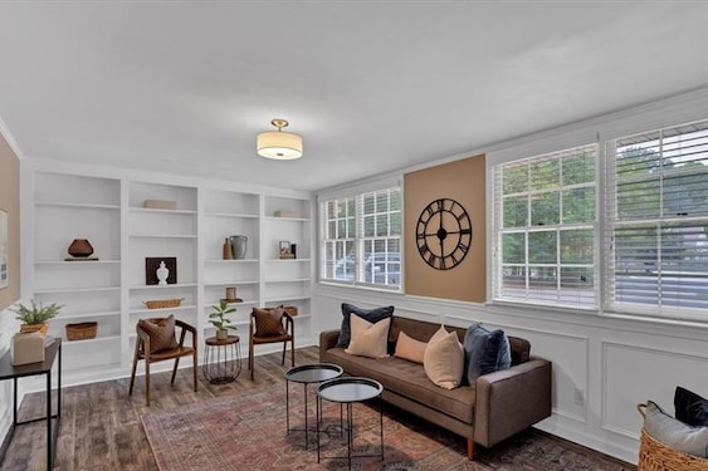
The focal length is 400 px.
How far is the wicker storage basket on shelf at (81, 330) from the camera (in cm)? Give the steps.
Endpoints: (65, 332), (97, 329)
Actual span ≈ 36.6 cm
Span in pixels = √((97 - 65)² + (332 - 329)²) = 32 px
Depth = focal length × actual span / span in pixels = 400 × 36.6 / 32 = 457.5 cm
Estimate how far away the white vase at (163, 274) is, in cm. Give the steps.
Endpoints: (162, 261), (162, 285)
Actual span ≈ 32.0 cm
Span in pixels = 285 - 261 = 24 px
Depth = focal length × actual span / span in pixels = 400 × 32.0 / 24 = 533.3 cm
